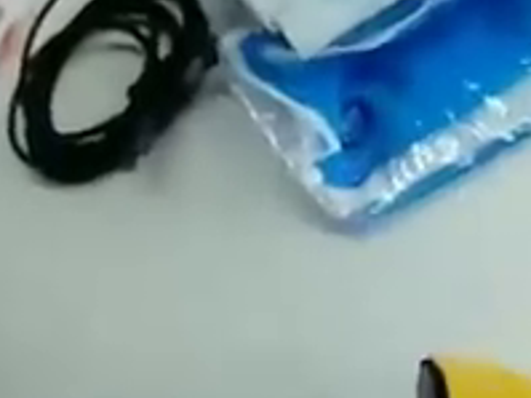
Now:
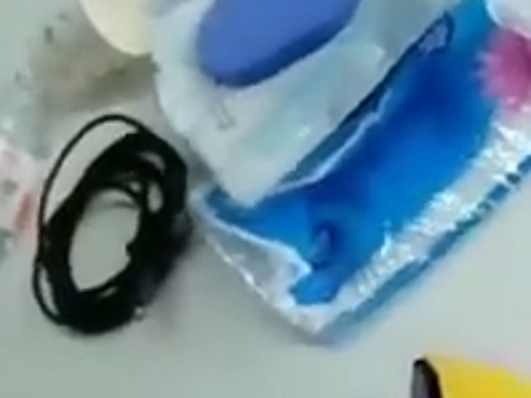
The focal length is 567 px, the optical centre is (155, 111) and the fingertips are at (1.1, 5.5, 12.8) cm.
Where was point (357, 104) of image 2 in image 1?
out of view
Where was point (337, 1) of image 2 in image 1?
out of view
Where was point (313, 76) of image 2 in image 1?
out of view
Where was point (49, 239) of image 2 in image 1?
[32, 73]
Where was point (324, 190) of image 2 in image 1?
[367, 65]
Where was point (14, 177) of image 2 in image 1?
[3, 4]
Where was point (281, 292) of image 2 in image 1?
[307, 164]
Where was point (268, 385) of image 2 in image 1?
[275, 268]
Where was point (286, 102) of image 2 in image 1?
out of view
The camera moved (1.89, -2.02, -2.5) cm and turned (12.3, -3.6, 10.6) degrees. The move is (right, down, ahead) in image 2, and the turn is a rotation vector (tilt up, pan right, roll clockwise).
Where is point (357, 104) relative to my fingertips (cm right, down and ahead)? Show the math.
Same point in image 1: out of view, so can't triangulate
Depth ~ 17.5 cm
Right of the camera ~ 6.5 cm
Down from the camera ~ -0.2 cm
From the fingertips = (right, down, depth) - fingertips = (6.5, -0.2, 17.5) - (1.1, 5.5, 12.8) = (5.4, -5.7, 4.7) cm
Between the fingers? no
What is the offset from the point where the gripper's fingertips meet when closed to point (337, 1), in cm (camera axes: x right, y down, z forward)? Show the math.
Same point in image 1: out of view, so can't triangulate
Depth ~ 20.1 cm
Right of the camera ~ 6.8 cm
Down from the camera ~ -4.1 cm
From the fingertips = (right, down, depth) - fingertips = (6.8, -4.1, 20.1) - (1.1, 5.5, 12.8) = (5.7, -9.6, 7.3) cm
Between the fingers? no
